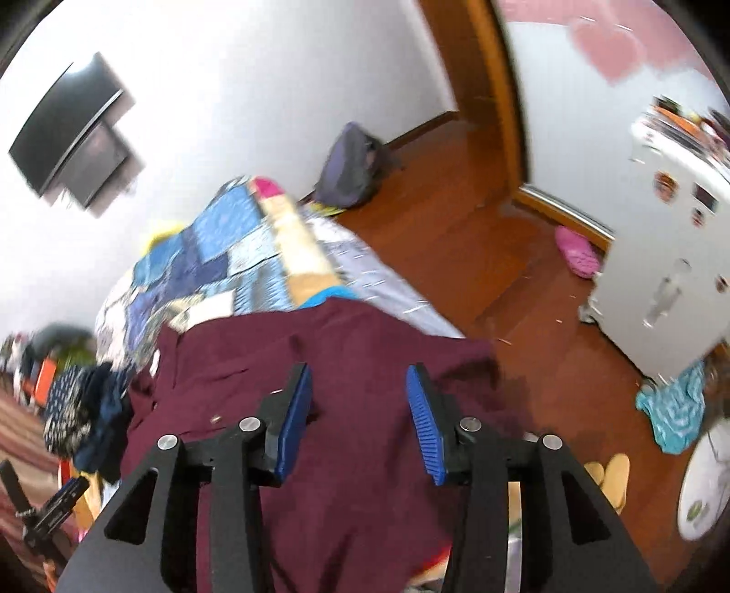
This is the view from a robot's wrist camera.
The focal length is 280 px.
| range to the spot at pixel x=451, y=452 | 6.8 centimeters. |
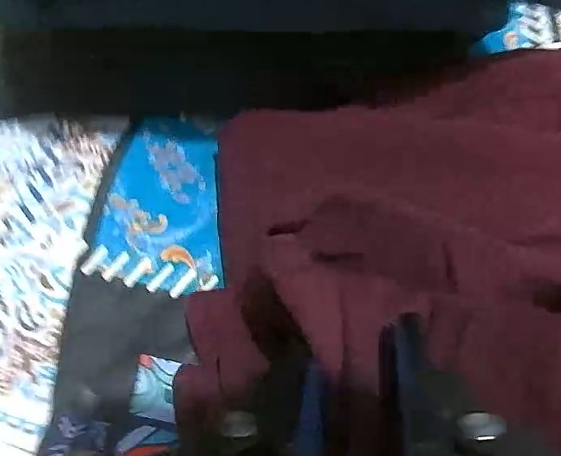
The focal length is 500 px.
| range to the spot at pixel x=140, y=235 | 20.9 centimeters. |
